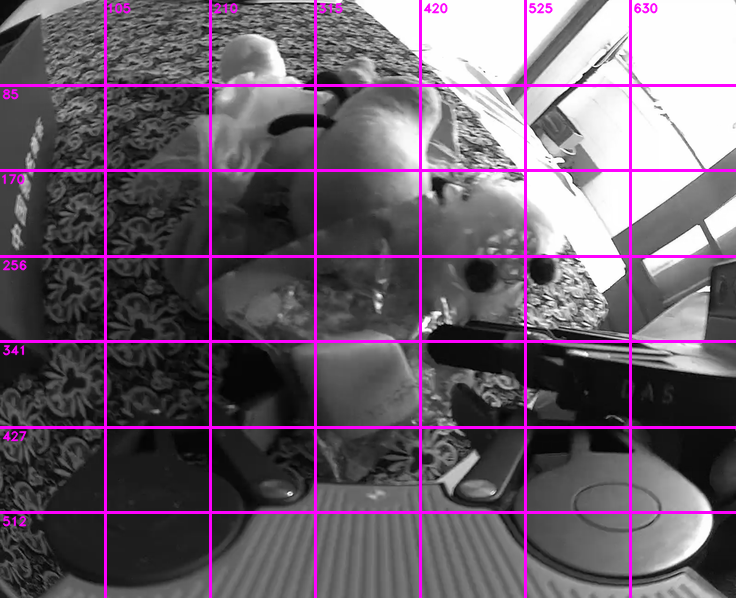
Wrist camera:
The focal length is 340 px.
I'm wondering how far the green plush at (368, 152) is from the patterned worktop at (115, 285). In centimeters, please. 14.9cm.
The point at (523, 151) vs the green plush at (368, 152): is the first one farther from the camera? Yes.
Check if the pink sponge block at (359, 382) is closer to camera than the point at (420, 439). Yes.
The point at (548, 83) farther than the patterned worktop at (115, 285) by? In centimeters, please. 96.5cm.
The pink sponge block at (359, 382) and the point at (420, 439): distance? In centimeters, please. 7.2cm.
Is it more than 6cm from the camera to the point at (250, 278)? Yes.
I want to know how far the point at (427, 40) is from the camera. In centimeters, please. 73.1cm.
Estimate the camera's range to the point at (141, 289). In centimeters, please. 15.1cm.
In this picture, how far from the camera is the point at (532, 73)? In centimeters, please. 105.6cm.
